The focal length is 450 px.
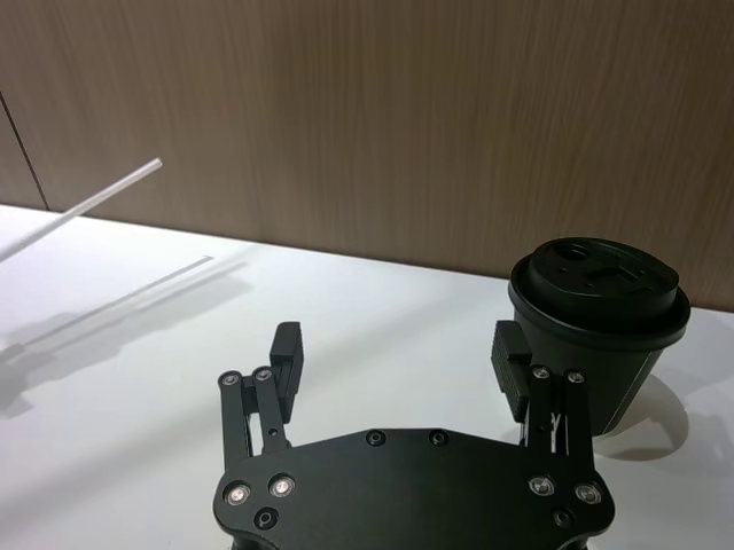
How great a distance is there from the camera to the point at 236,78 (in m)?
0.412

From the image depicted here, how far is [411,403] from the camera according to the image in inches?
12.14

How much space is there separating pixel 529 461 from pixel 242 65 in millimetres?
405

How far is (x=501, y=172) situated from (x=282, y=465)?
32.5 centimetres

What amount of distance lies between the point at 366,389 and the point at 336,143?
0.224 m

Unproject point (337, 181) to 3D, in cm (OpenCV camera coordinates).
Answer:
(-3.0, -8.9, 43.2)

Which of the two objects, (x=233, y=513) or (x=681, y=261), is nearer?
(x=233, y=513)

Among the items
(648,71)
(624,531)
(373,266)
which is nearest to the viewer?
(624,531)

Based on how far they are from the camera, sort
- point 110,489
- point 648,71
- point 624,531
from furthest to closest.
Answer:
point 648,71
point 110,489
point 624,531

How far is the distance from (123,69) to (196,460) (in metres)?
0.385

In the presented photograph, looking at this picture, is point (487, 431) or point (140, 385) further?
point (140, 385)

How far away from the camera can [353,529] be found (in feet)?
0.333

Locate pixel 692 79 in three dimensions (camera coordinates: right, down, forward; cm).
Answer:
(22.3, -13.5, 30.9)

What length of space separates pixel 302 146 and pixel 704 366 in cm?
37.5

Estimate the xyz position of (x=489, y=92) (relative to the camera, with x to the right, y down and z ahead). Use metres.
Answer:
(0.094, -0.144, 0.352)

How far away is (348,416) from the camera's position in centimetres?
30.0

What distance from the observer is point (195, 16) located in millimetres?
395

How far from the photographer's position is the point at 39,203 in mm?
575

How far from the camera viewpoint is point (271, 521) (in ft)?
0.343

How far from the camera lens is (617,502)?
244mm

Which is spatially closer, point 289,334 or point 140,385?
point 289,334

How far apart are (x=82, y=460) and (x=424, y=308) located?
26.9 cm

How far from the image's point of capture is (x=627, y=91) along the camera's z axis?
1.061ft
